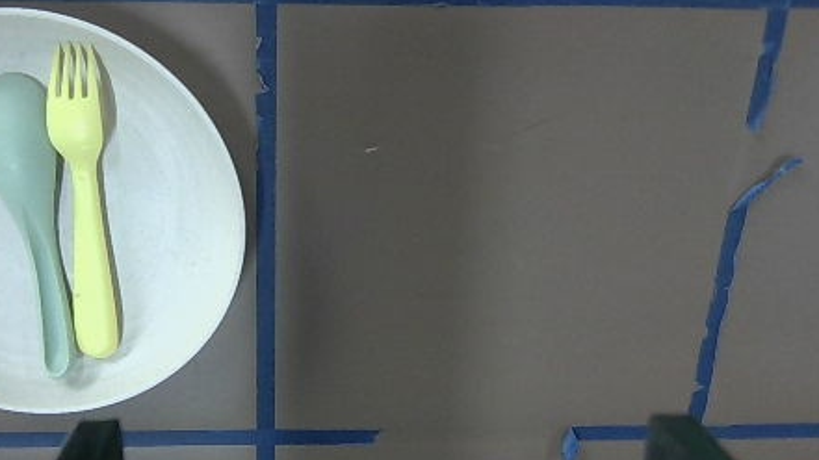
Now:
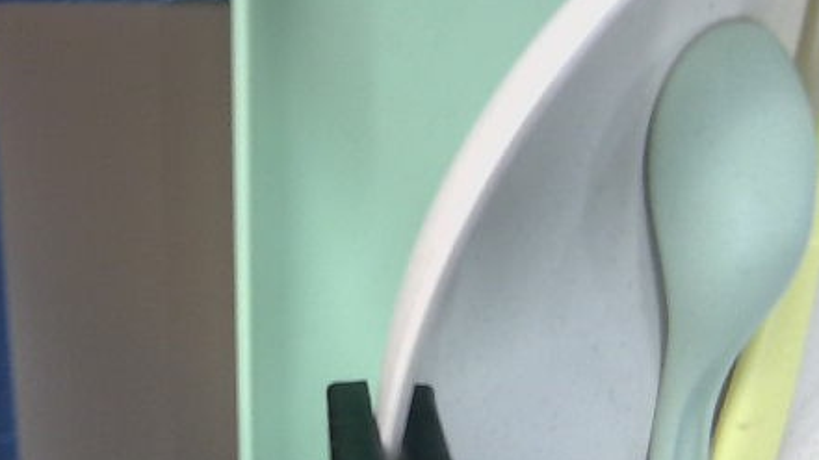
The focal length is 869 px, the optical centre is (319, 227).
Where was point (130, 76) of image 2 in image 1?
out of view
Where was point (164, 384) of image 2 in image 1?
out of view
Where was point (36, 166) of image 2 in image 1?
out of view
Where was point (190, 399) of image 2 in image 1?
out of view
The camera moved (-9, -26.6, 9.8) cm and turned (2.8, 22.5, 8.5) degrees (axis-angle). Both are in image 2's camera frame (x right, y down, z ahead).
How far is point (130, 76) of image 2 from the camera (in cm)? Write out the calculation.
In image 1: out of view, so can't triangulate
Depth ~ 21.9 cm
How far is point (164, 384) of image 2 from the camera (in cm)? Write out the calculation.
In image 1: out of view, so can't triangulate
Depth ~ 24.4 cm
